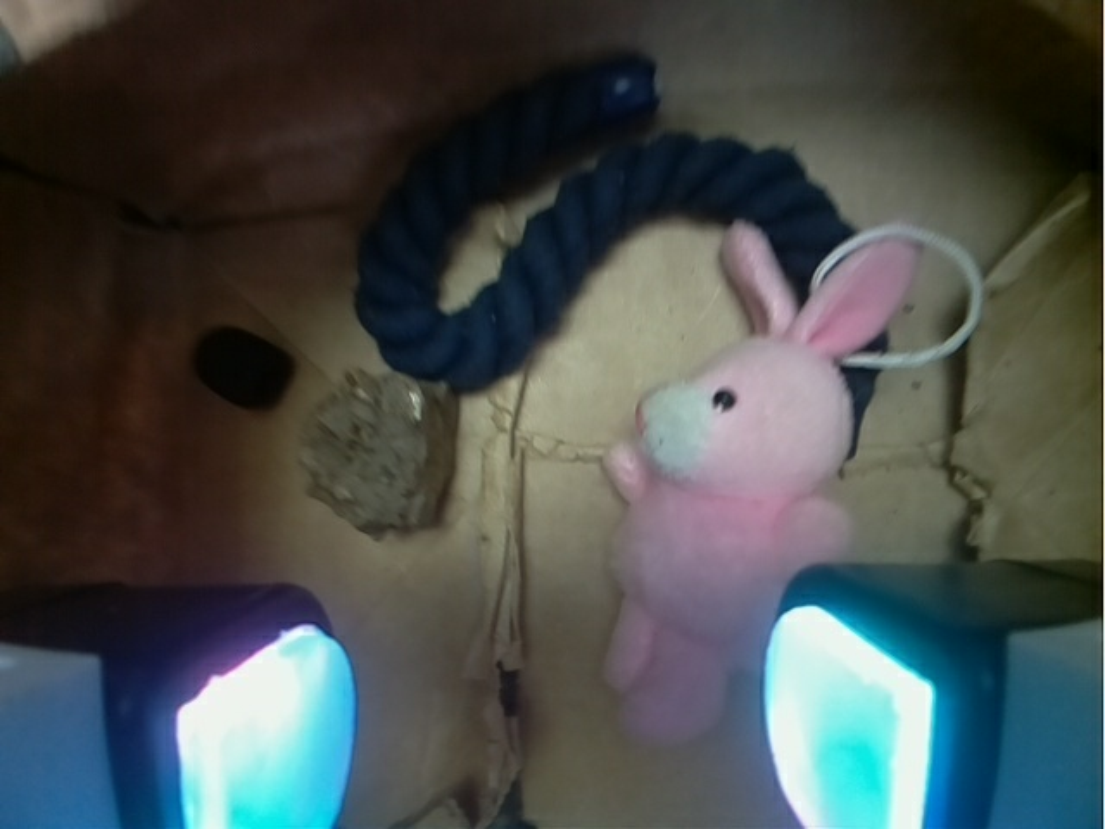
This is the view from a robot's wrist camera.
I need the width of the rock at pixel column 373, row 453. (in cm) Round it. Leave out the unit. 3
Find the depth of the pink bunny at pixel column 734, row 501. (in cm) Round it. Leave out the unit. 10
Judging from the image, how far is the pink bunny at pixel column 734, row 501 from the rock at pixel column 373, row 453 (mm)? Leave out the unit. 70
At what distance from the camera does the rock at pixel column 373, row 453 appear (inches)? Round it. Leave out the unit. 4
